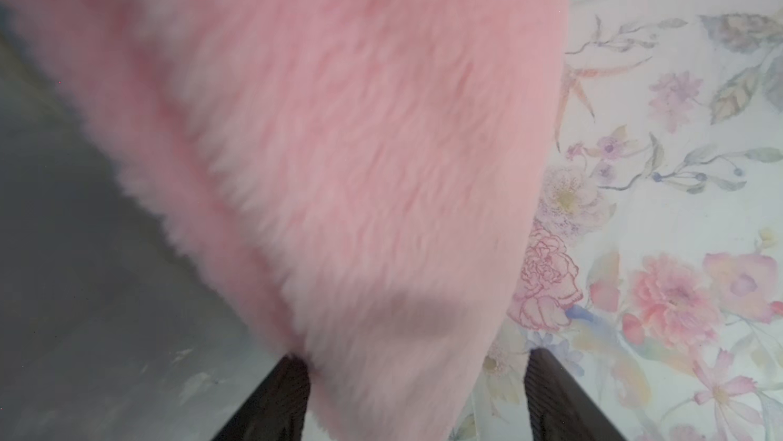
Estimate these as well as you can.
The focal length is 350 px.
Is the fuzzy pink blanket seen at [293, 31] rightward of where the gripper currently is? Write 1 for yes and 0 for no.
0
